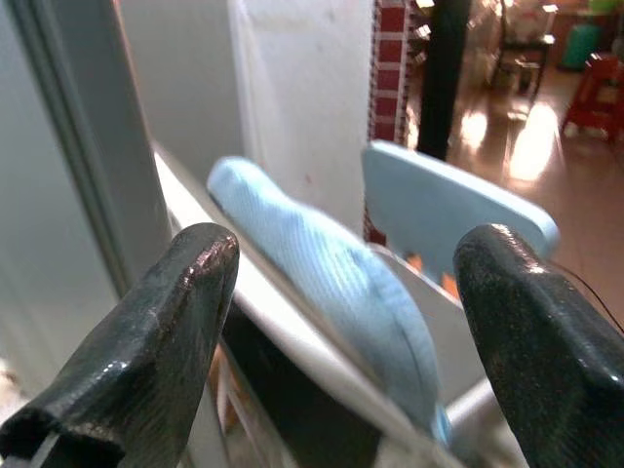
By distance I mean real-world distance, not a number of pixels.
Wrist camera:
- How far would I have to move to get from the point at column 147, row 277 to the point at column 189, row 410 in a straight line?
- 2.7 centimeters
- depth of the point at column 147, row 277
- 7.3 centimeters
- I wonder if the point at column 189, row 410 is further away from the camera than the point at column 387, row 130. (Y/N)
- N
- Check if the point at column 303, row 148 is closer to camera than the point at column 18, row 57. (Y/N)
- N
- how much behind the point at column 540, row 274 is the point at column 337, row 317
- 18.2 centimeters
